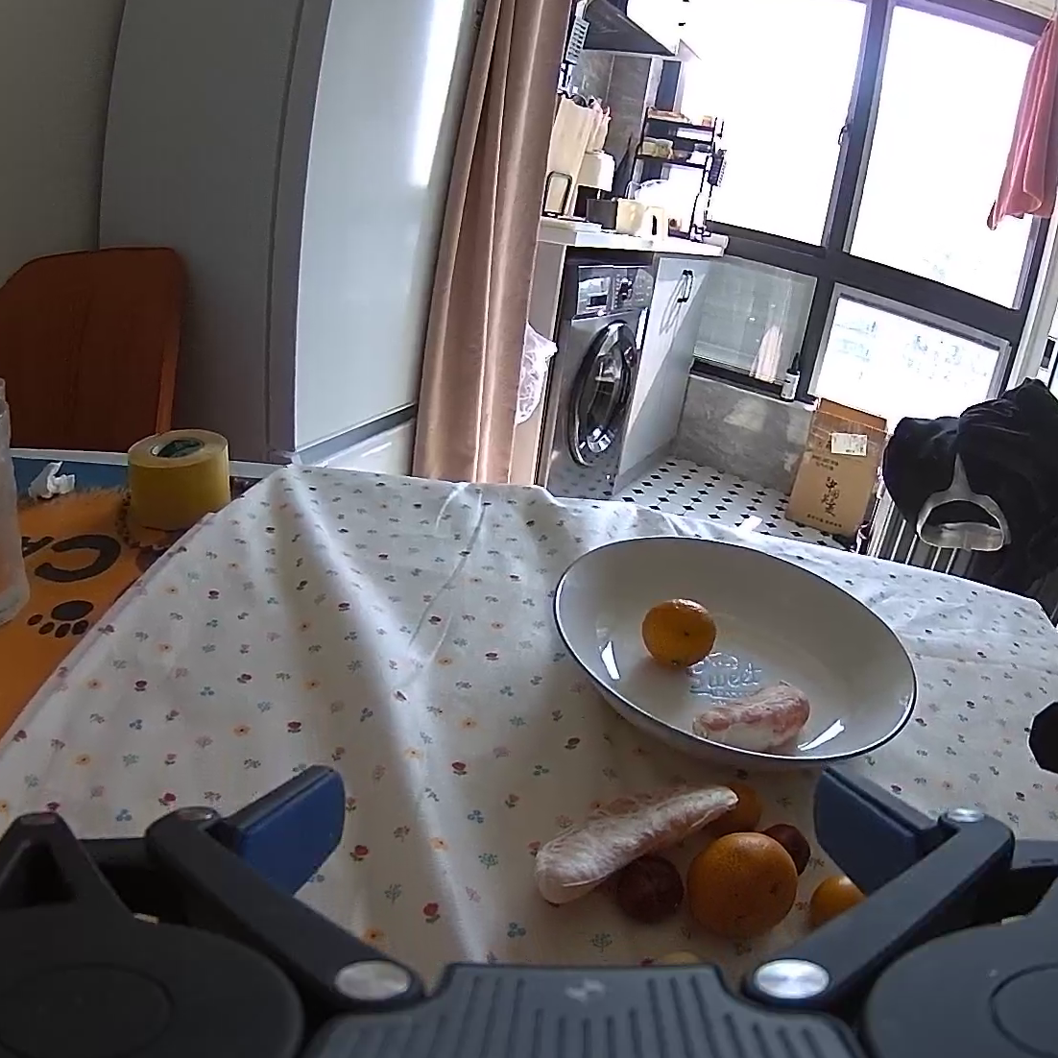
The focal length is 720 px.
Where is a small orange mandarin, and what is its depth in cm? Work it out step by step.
Location: (679, 631)
Edge pixels: (641, 634), (716, 634)
Size in pixels = 716 - 641 = 75 px
Actual size ≈ 4.1 cm
Distance from the camera = focal length · actual size / size in pixels = 720 · 4.1 / 75 = 39.4 cm
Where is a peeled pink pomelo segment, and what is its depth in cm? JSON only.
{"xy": [629, 840], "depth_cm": 26.1}
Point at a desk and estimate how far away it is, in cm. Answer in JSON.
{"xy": [360, 654], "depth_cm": 35.0}
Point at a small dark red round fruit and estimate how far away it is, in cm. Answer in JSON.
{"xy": [648, 888], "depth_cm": 25.7}
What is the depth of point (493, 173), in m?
1.075
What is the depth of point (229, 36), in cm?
69.8
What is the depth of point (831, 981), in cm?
5.9
